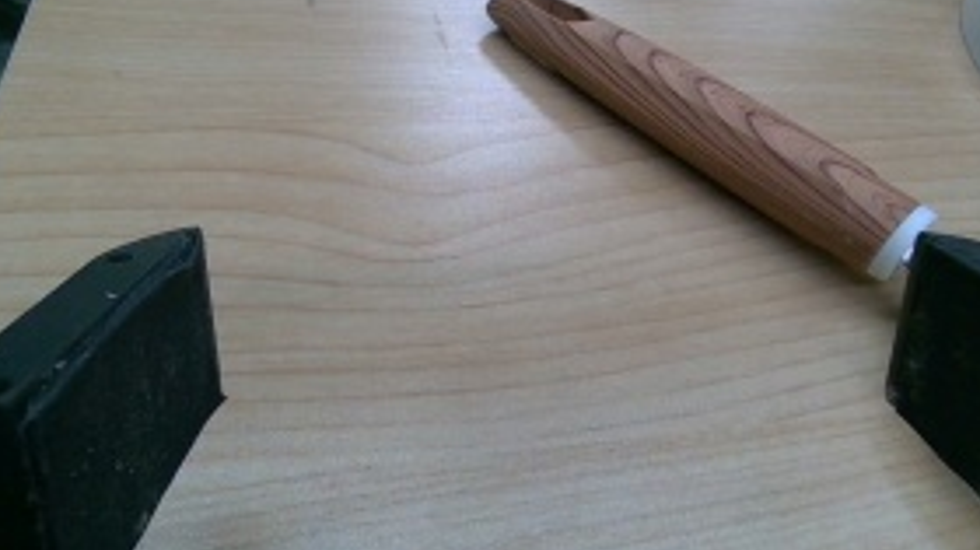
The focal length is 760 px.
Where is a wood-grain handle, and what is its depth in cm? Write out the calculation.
Position in the image: (817, 190)
Edge pixels: (681, 154), (727, 84)
Span in the image = sqrt((727 - 681)^2 + (154 - 84)^2) = 84 px
True span ≈ 1.9 cm
Depth = focal length * true span / span in the image = 760 * 1.9 / 84 = 17.2 cm
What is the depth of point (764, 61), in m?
0.23
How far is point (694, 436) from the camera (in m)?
0.14
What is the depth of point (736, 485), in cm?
13.0
